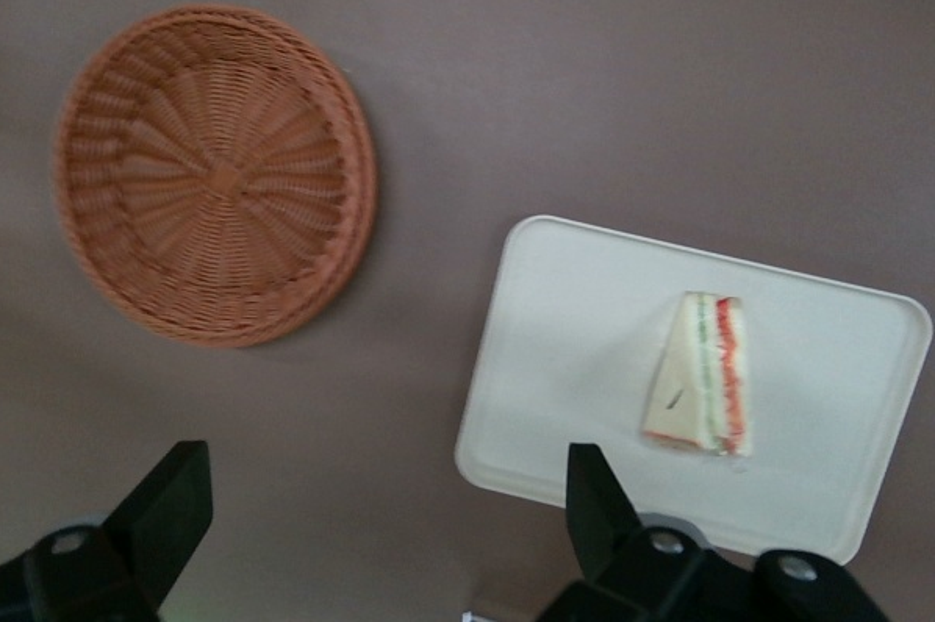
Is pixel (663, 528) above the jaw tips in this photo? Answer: No
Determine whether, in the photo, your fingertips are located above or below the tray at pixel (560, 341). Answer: Below
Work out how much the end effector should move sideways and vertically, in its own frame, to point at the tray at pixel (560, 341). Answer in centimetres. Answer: Right: 12.7 centimetres; down: 9.3 centimetres
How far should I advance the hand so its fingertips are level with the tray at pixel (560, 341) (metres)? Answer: 0.386 metres
